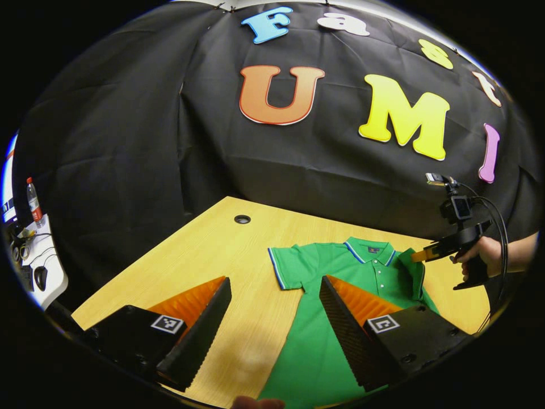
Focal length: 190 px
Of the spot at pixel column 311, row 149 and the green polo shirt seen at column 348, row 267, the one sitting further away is the spot at pixel column 311, row 149.
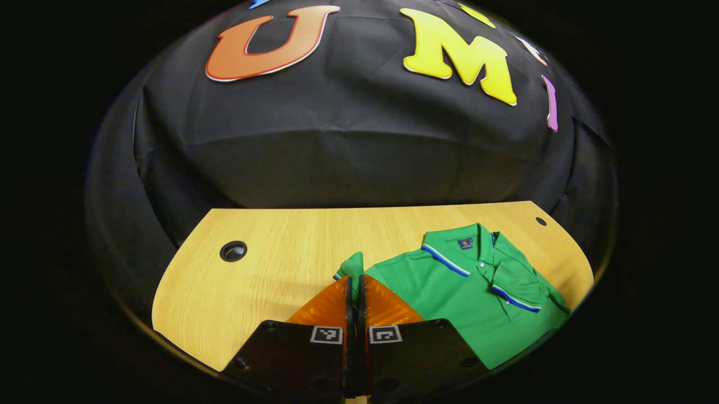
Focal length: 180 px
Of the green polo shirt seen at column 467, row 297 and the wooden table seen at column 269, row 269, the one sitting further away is the wooden table.
